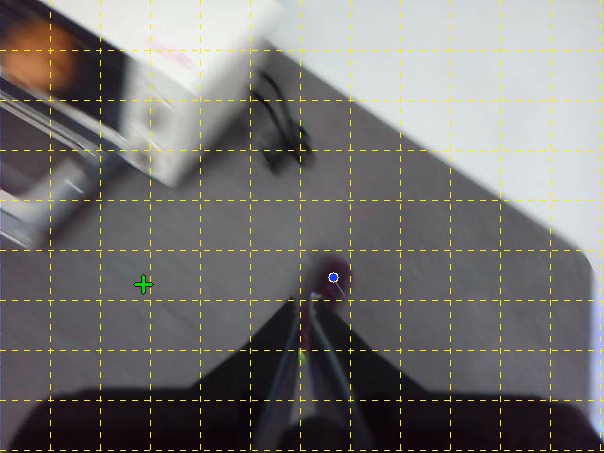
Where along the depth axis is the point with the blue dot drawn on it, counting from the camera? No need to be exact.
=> 56 centimeters
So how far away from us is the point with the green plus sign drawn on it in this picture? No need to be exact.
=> 50 centimeters
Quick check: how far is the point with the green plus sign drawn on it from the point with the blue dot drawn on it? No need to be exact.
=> 23 centimeters
